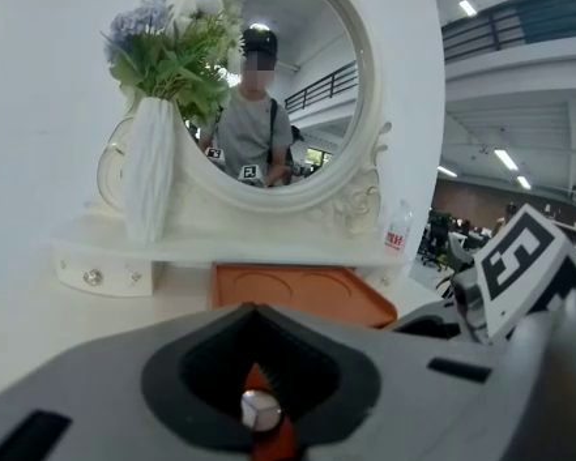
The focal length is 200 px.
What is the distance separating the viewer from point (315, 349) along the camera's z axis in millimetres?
70

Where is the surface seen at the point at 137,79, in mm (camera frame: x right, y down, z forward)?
(-198, -204, 171)

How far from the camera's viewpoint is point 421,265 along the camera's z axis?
12.489 feet

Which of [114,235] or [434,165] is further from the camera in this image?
[434,165]

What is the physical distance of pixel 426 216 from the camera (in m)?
0.708

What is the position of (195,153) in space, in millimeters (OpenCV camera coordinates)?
(-166, -139, 312)

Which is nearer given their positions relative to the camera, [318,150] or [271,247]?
[271,247]

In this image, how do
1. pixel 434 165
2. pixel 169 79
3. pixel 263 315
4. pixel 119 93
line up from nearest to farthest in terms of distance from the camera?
pixel 263 315 → pixel 169 79 → pixel 119 93 → pixel 434 165

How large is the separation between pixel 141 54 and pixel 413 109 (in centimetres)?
70.8

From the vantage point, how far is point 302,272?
13.27 inches

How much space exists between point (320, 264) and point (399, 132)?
18.05 inches

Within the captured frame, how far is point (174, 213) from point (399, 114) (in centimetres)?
64.6

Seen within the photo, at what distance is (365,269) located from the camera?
42.4 centimetres

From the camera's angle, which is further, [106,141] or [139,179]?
[106,141]

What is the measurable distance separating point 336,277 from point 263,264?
0.130m

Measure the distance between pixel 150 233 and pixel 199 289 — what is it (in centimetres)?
13.2

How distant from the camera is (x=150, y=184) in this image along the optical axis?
21.9 cm

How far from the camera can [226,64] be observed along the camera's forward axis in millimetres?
215

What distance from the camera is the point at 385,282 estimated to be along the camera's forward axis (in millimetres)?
474

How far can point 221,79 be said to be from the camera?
228mm

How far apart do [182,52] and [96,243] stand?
0.972ft

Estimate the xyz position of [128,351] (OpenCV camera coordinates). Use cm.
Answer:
(-5.2, 4.4, 4.9)

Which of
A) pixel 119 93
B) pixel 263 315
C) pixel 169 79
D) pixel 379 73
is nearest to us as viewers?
pixel 263 315
